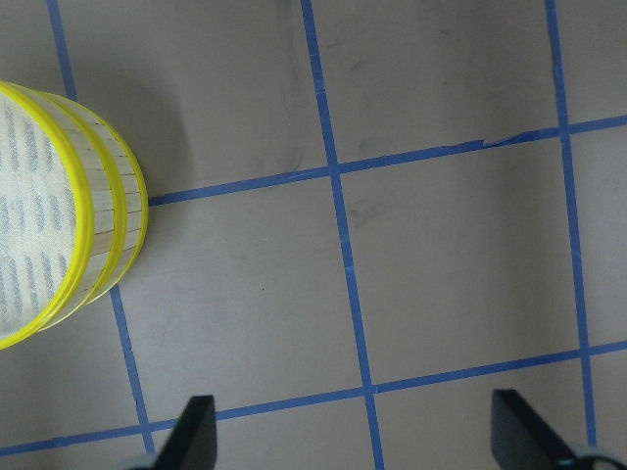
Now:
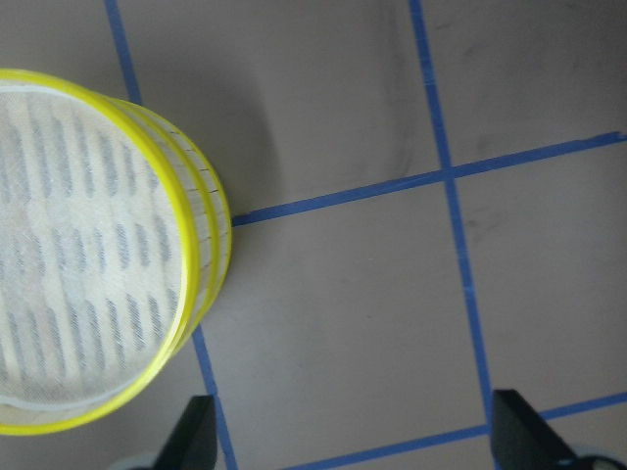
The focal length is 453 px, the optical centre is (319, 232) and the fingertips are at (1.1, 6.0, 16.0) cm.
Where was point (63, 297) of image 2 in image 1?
out of view
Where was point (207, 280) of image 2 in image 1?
[108, 245]
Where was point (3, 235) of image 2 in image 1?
out of view
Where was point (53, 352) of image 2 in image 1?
out of view
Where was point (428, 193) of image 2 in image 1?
[316, 185]
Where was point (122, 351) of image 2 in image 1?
[36, 298]
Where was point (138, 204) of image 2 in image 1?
[53, 179]
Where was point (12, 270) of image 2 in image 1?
out of view
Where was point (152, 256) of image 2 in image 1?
[62, 221]
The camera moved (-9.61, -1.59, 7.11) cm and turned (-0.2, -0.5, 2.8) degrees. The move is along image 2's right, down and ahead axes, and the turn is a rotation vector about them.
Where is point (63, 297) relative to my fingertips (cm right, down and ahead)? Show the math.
Match in image 1: out of view, so can't triangulate
Estimated depth ≈ 30.8 cm
Right of the camera = (x − centre x) × depth / focal length = (63 − 319) × 30.8 / 453 = -17.4 cm
Down from the camera = (y − centre y) × depth / focal length = (297 − 232) × 30.8 / 453 = 4.4 cm
Offset = (right, down, depth) − fingertips = (-17.4, 4.4, 30.8) − (1.1, 6.0, 16.0) = (-18.5, -1.6, 14.8) cm
Between the fingers? no
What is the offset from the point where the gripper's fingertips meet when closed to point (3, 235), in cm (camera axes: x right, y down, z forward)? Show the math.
Match in image 1: out of view, so can't triangulate
Estimated depth ≈ 30.1 cm
Right of the camera = (x − centre x) × depth / focal length = (3 − 319) × 30.1 / 453 = -21.0 cm
Down from the camera = (y − centre y) × depth / focal length = (235 − 232) × 30.1 / 453 = 0.2 cm
Offset = (right, down, depth) − fingertips = (-21.0, 0.2, 30.1) − (1.1, 6.0, 16.0) = (-22.1, -5.8, 14.1) cm
Between the fingers? no
